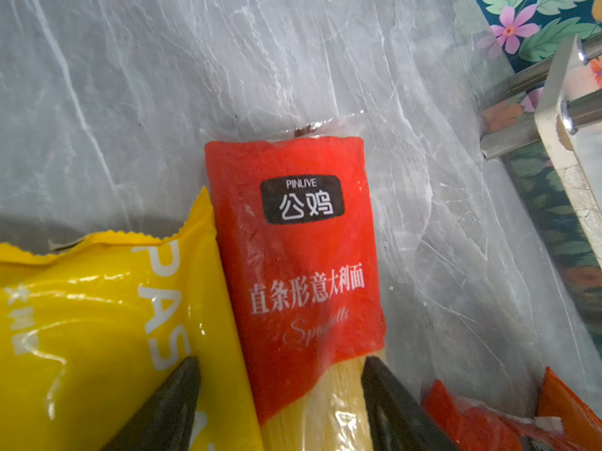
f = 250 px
Out of the red spaghetti pack at [297, 253] and pixel [558, 74], which is closer in?
Answer:
red spaghetti pack at [297, 253]
Kindly provide the distance between the red spaghetti pack at [297, 253] and pixel [531, 248]. I need it in millimeters. Just the number.
Answer:
367
For the log: distance between pixel [158, 410] and pixel [558, 74] (millimeters)? Just the number.
Answer:
412
Determine whether pixel [531, 248] or pixel [158, 410] is closer to the camera.
Answer:
pixel [158, 410]
Is pixel [203, 386] less than 220 mm from the camera? Write 1 for yes and 0 for no.
Answer:
1
